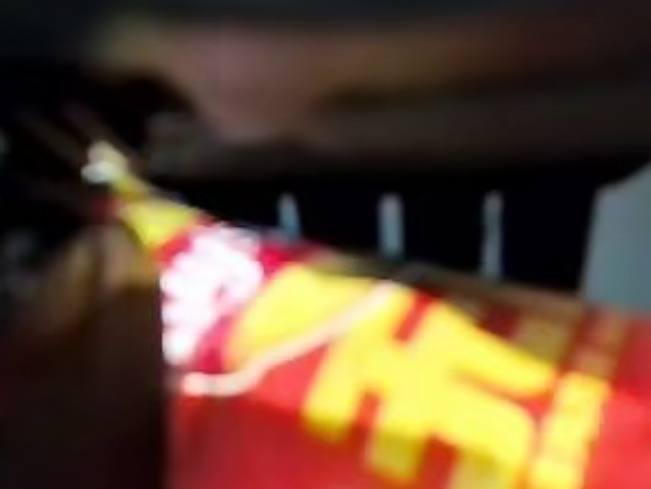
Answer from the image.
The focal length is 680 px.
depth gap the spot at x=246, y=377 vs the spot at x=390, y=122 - 2.1 centimetres
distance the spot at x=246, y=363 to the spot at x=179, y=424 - 1.1 centimetres
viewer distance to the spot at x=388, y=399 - 7.7 centimetres
